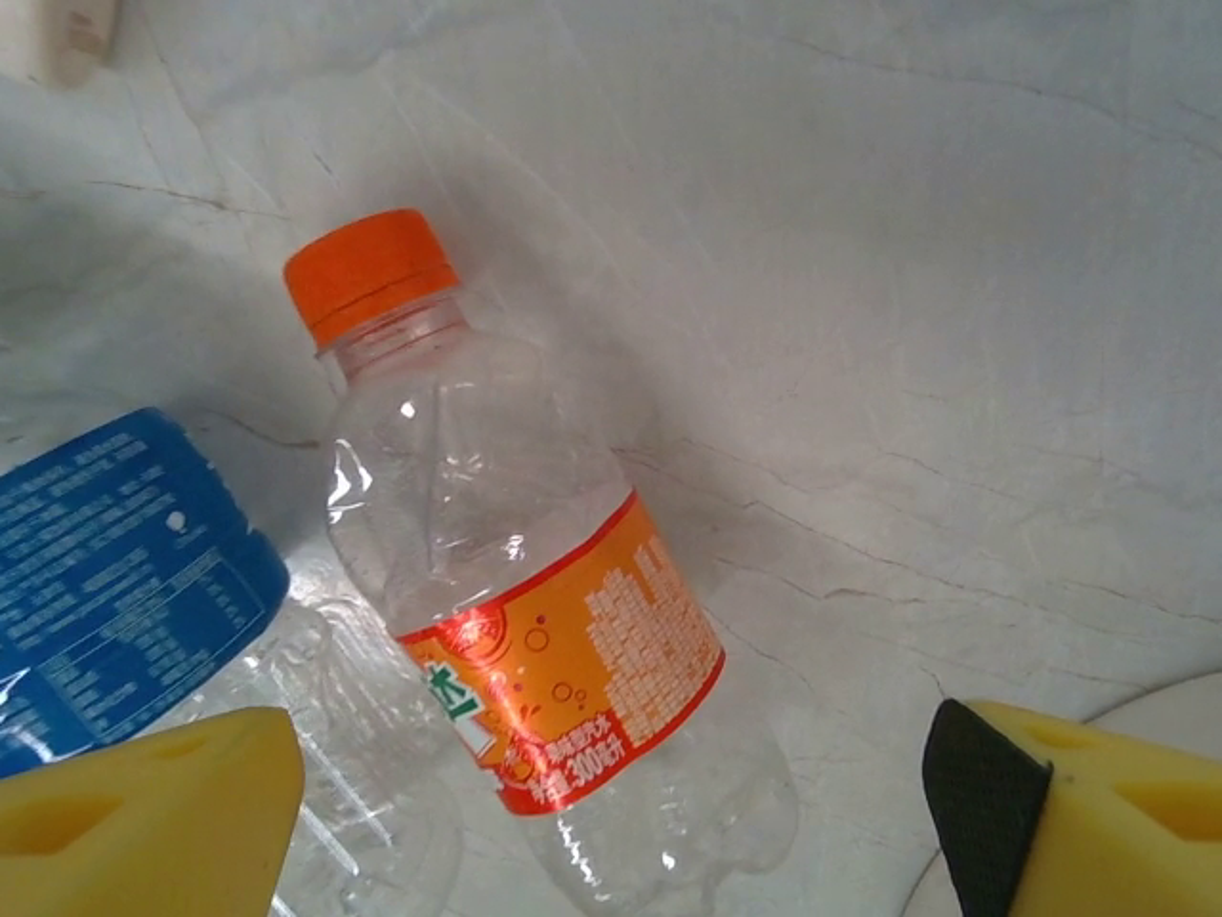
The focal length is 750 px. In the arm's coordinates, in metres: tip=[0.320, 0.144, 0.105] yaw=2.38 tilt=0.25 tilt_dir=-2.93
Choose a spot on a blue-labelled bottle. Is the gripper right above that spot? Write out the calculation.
Blue-labelled bottle: pixel (115, 574)
Going straight down, the gripper lands at: (578, 600)
Gap right in the image ≈ -0.076 m
Gap up in the image ≈ 0.010 m
Image right, in the arm's axes = (cos(yaw), sin(yaw)) = (cos(2.38), sin(2.38)) = (-0.724, 0.690)
Image up, in the arm's axes = (-sin(yaw), cos(yaw)) = (-0.690, -0.724)
Move = gap right × image right + gap up × image up = -0.076 × (-0.724, 0.690) + 0.010 × (-0.690, -0.724) = (0.048, -0.060) m
New position = tip + move = (0.320, 0.144) + (0.048, -0.060) = (0.368, 0.084) m
Distance to move = √(0.048² + (-0.060)²) = 0.077 m
Lined up (within 0.02 m)? 0.077 ≥ 0.02, so no
